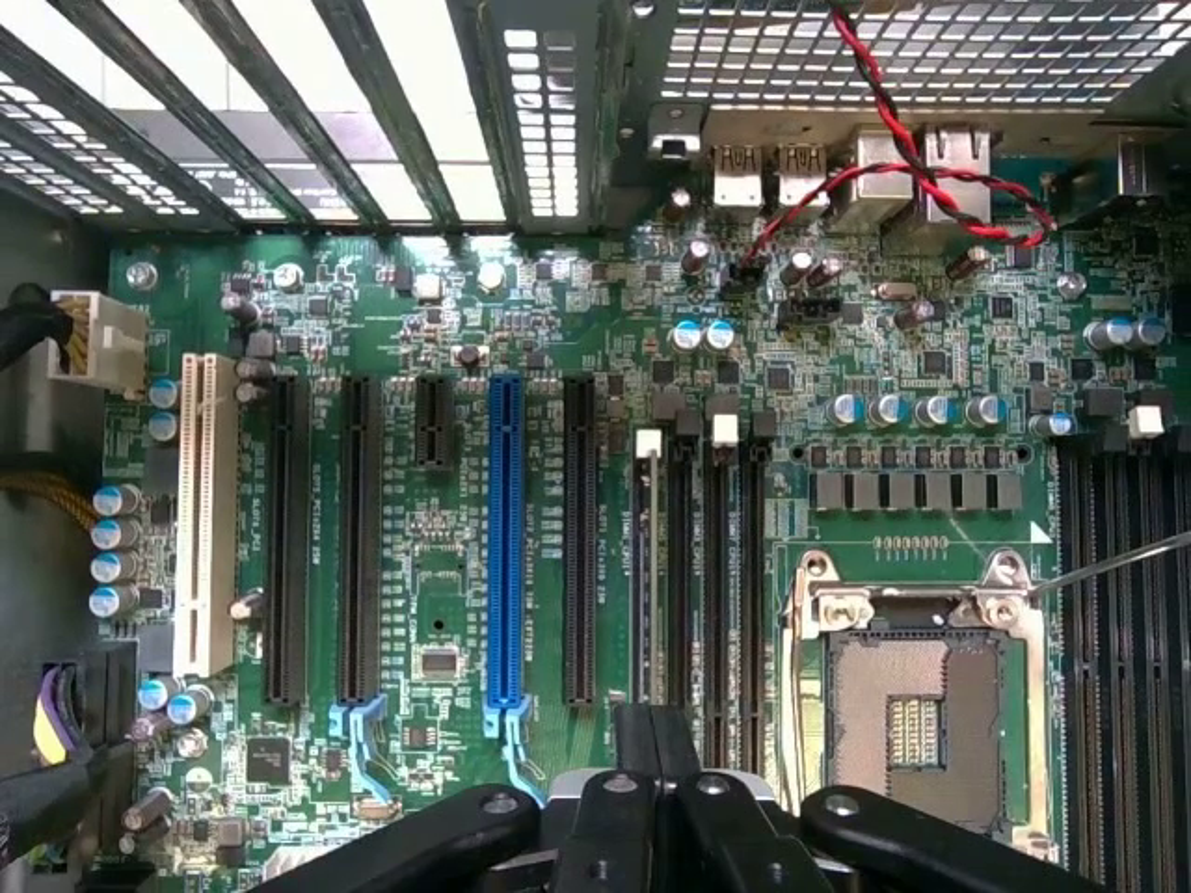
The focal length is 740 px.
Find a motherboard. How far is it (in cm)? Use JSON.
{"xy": [453, 497], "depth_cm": 21.0}
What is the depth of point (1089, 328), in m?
0.215
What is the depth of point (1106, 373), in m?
0.215
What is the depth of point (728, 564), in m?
0.209
